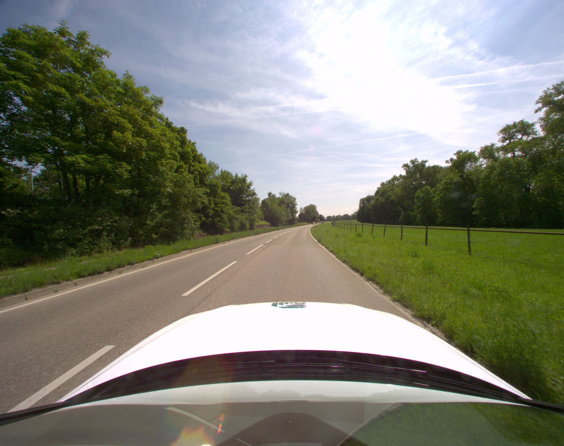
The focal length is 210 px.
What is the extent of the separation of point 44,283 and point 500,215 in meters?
81.8

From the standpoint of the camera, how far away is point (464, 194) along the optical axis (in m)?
74.6

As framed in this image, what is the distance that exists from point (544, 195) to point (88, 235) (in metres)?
77.4

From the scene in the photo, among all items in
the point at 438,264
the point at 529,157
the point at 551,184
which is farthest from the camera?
the point at 529,157

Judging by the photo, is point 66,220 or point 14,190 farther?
point 14,190

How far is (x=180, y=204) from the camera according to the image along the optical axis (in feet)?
54.0

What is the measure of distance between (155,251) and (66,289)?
14.4 feet

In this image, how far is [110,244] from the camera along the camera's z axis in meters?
11.4

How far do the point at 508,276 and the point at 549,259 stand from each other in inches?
190

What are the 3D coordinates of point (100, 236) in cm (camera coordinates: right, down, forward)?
(-956, 74, 1087)

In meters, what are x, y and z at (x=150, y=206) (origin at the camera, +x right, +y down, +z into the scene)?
(-9.53, -1.02, 14.84)

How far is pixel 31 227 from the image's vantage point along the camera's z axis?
8.98 metres

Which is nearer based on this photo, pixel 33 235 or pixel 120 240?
pixel 33 235

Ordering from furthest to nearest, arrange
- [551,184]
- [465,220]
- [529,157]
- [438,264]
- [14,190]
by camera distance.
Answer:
1. [465,220]
2. [529,157]
3. [551,184]
4. [14,190]
5. [438,264]

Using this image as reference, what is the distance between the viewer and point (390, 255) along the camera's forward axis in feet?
28.3

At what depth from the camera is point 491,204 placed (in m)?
61.5

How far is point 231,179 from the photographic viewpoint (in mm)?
42982

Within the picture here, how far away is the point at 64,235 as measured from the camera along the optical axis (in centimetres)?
926

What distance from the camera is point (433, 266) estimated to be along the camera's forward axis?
6.19 metres

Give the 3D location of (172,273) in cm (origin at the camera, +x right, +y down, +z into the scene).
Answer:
(-359, 161, 669)

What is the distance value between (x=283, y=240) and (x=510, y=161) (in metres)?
67.4

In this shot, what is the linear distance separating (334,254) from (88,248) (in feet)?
38.5

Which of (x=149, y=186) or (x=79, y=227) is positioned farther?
(x=149, y=186)
